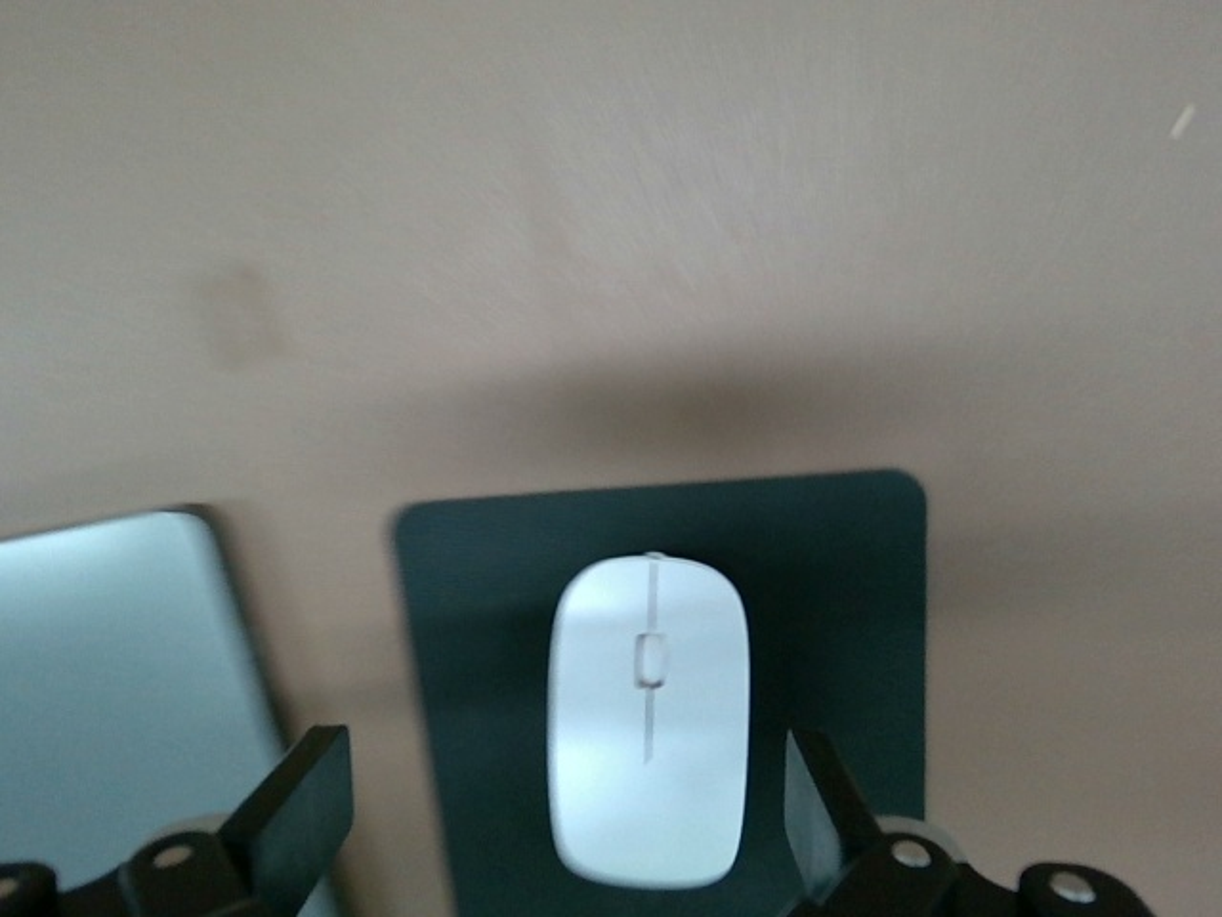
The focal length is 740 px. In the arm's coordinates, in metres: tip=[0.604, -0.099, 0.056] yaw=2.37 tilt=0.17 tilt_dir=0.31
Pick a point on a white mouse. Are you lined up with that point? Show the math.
White mouse: at (652, 660)
Where the gripper would land: (596, 636)
Gap right in the image ≈ 0.016 m
Gap up in the image ≈ -0.007 m
Image right, in the arm's axes = (cos(yaw), sin(yaw)) = (cos(2.37), sin(2.37)) = (-0.717, 0.697)
Image up, in the arm's axes = (-sin(yaw), cos(yaw)) = (-0.697, -0.717)
Move = gap right × image right + gap up × image up = 0.016 × (-0.717, 0.697) + (-0.007) × (-0.697, -0.717) = (-0.007, 0.016) m
Goal = tip + move = (0.604, -0.099) + (-0.007, 0.016) = (0.597, -0.083) m
Distance to move = √((-0.007)² + 0.016²) = 0.017 m
Lined up (within 0.02 m)? 0.017 < 0.02, so yes
